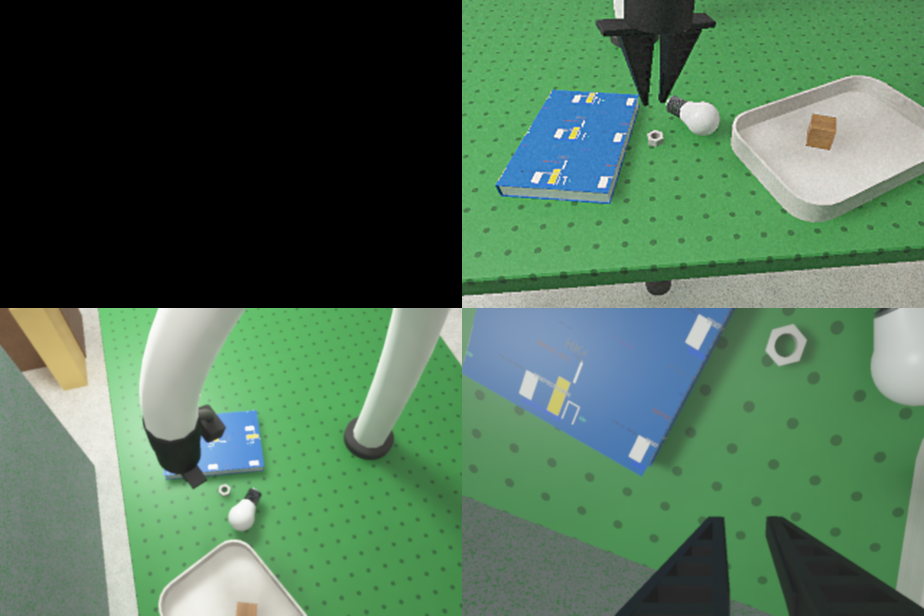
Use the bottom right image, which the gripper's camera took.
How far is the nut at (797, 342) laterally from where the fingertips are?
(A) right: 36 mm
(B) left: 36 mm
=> A
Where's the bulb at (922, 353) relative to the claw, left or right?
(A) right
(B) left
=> A
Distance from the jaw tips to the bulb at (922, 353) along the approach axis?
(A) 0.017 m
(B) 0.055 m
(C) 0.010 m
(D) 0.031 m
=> B
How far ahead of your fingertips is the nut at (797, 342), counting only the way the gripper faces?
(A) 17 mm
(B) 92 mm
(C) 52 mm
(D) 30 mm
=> B
